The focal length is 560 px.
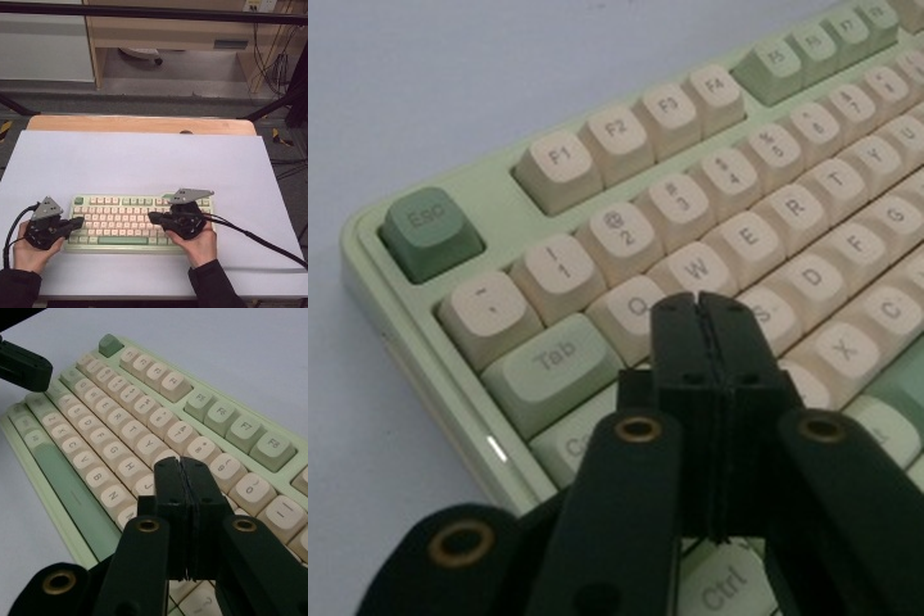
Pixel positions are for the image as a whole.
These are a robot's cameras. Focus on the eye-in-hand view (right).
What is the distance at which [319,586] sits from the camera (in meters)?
0.12

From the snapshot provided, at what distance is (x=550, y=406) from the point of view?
118mm

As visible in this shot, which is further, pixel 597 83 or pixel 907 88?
pixel 597 83

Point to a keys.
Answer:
(637, 309)

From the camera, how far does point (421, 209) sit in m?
0.13

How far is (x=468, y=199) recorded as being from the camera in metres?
0.15

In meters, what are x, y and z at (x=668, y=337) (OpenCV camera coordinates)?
(0.008, 0.005, 0.087)

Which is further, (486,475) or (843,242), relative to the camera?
(843,242)

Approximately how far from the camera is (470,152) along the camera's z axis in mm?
199

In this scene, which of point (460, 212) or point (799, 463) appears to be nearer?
point (799, 463)

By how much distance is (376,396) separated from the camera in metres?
0.15

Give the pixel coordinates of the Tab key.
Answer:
(552, 360)

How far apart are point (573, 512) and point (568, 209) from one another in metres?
0.10

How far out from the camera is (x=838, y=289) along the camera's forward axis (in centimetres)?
14.0

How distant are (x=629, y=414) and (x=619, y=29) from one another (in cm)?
22.4

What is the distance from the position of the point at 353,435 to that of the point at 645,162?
105 millimetres

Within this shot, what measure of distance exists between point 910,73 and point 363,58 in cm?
20.5

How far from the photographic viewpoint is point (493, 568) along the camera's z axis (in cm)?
5.5

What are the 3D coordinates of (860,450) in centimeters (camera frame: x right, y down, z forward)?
(2.9, 1.7, 6.4)
